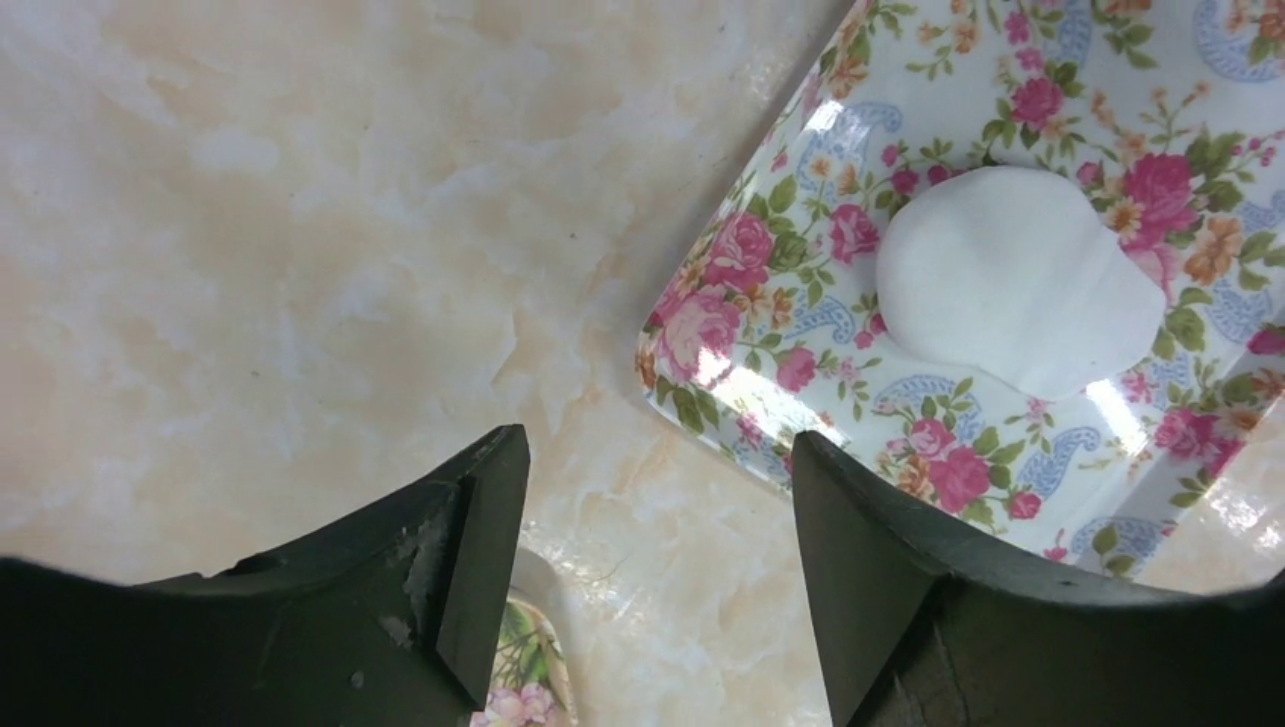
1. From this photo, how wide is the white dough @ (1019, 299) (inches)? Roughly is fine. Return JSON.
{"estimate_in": 3}
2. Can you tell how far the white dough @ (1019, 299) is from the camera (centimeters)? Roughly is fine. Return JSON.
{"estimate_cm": 23}
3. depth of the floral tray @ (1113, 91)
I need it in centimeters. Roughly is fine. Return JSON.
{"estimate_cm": 22}
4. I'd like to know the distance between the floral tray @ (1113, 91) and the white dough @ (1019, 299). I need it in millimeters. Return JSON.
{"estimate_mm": 76}
